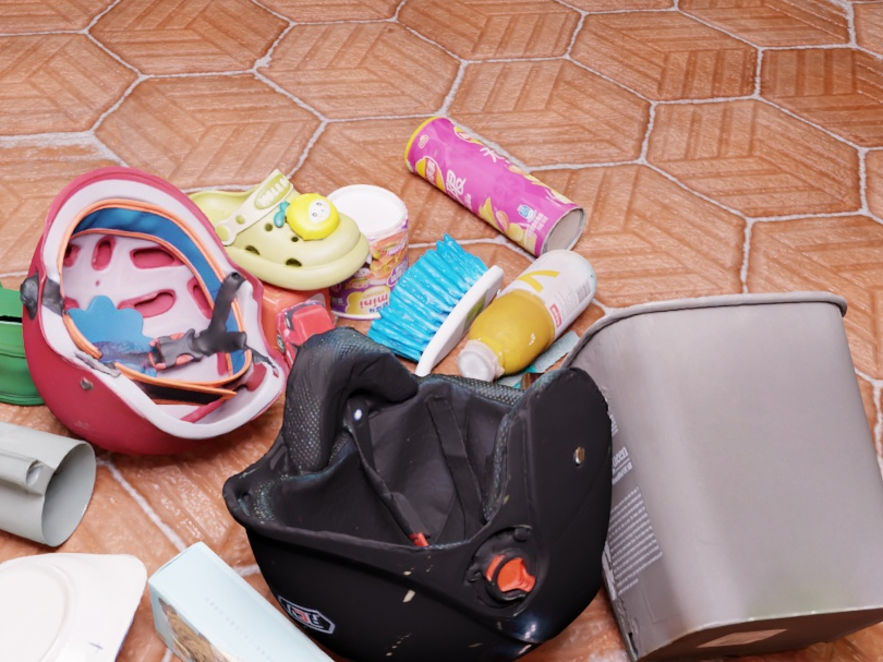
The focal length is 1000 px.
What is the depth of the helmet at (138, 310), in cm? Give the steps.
Opposite edges: (141, 170), (141, 454)
Actual size across the line of sight ≈ 23.7 cm
Apparent size = 454 − 170 = 284 px
Depth = focal length × actual size ÷ apparent size = 1000 × 23.7 ÷ 284 = 83.5 cm
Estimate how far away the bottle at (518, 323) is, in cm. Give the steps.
Opposite edges: (461, 375), (586, 260)
Actual size across the line of sight ≈ 16.0 cm
Apparent size = √((586 − 461)² + (375 − 260)²) = 170 px
Depth = focal length × actual size ÷ apparent size = 1000 × 16.0 ÷ 170 = 94.1 cm
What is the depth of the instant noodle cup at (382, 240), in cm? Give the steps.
Opposite edges: (366, 184), (370, 320)
Actual size across the line of sight ≈ 13.5 cm
Apparent size = √((370 − 366)² + (320 − 184)²) = 136 px
Depth = focal length × actual size ÷ apparent size = 1000 × 13.5 ÷ 136 = 99.3 cm
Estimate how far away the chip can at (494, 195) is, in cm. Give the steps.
Opposite edges: (412, 135), (575, 243)
Actual size across the line of sight ≈ 21.5 cm
Apparent size = √((575 − 412)² + (243 − 135)²) = 196 px
Depth = focal length × actual size ÷ apparent size = 1000 × 21.5 ÷ 196 = 109.7 cm
